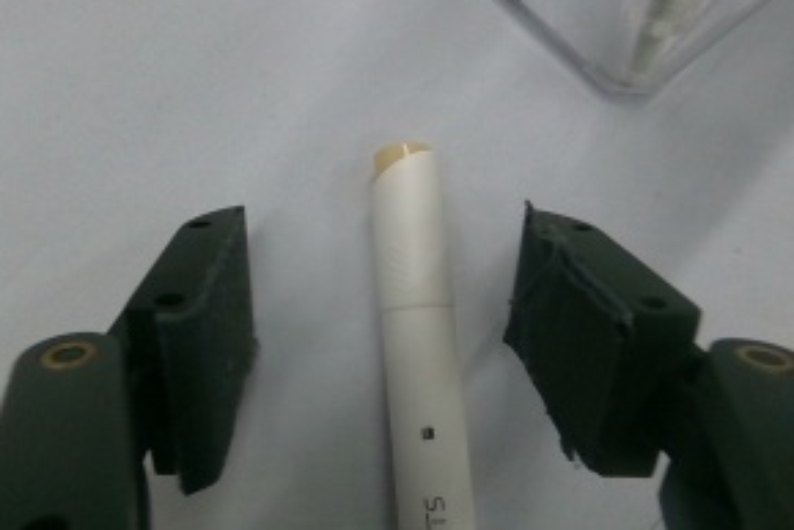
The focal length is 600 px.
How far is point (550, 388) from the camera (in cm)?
8.7
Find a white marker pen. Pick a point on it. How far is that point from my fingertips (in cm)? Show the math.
Where the fingertips would meet: at (369, 287), depth ≈ 10.8 cm
White marker pen: at (421, 383), depth ≈ 9.8 cm
Ahead = object depth - fingertip depth = 9.8 - 10.8 = -1.0 cm
Right of the fingertips ≈ 0.8 cm
Down from the fingertips ≈ 1.6 cm
Straight-line distance = √(ahead² + right² + down²) = √((-1.0)² + 0.8² + 1.6²) = 2.0 cm
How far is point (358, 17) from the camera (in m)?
0.11
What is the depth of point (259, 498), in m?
0.10
